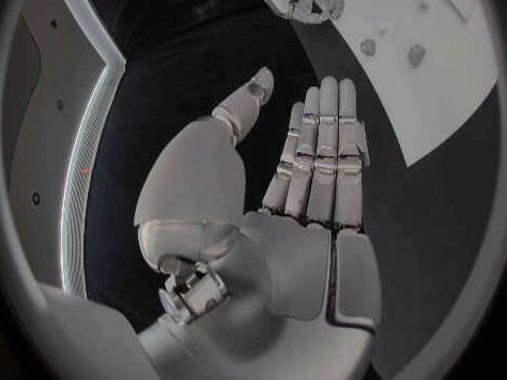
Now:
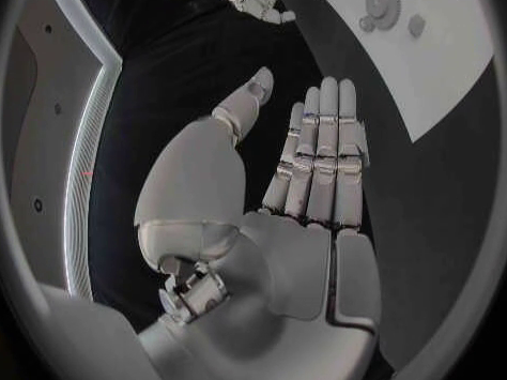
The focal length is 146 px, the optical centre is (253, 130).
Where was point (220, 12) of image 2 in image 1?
[224, 21]
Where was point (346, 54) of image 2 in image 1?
[346, 73]
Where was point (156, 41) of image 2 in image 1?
[160, 44]
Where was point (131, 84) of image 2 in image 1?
[133, 85]
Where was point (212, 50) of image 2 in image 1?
[215, 58]
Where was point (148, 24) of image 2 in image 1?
[152, 27]
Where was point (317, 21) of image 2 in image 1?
[319, 38]
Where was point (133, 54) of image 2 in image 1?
[136, 56]
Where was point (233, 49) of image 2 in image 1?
[236, 58]
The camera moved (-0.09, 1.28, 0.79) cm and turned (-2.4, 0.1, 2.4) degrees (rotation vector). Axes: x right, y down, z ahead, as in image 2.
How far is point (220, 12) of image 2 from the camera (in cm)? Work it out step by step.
Same point in image 1: (224, 21)
Lens distortion: too large to triangulate
Depth by eye: about 138.7 cm
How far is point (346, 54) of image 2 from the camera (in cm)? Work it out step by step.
Same point in image 1: (346, 73)
Lens distortion: too large to triangulate
Depth by eye: about 27.2 cm
